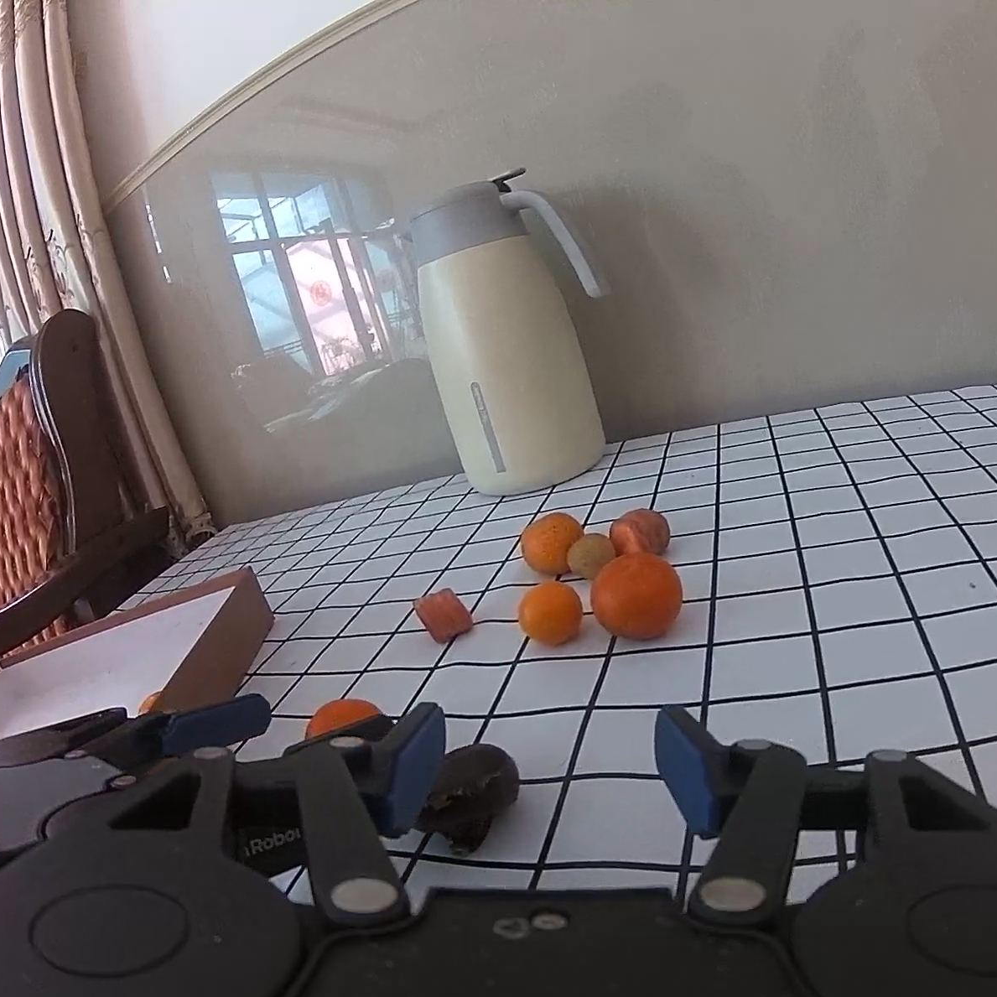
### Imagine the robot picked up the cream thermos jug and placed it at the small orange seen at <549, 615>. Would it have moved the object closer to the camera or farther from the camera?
closer

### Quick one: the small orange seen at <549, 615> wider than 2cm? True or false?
true

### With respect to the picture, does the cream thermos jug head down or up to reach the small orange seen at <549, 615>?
down

